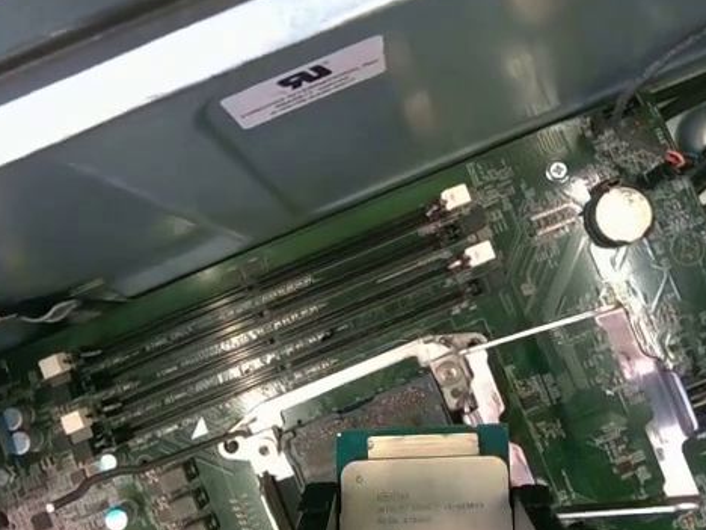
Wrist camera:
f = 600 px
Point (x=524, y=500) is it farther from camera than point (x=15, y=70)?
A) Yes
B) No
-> A
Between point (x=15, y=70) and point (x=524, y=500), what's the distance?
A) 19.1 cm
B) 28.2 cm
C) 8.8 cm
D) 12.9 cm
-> D
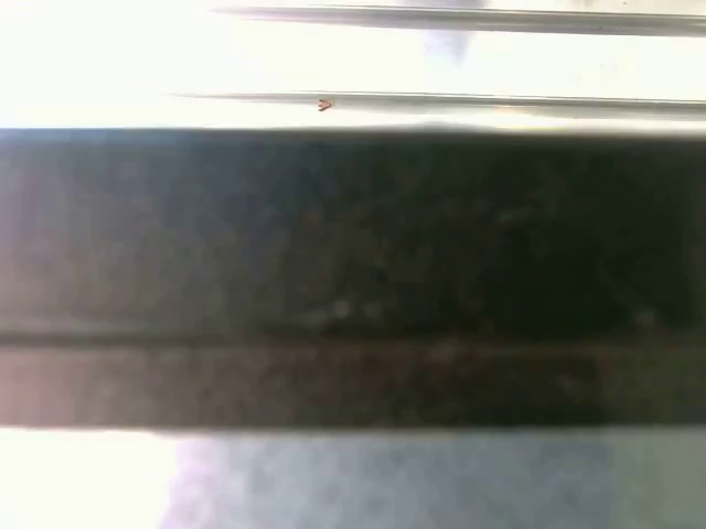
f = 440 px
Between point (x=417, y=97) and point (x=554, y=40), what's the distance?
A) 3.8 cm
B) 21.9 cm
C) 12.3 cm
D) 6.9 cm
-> D
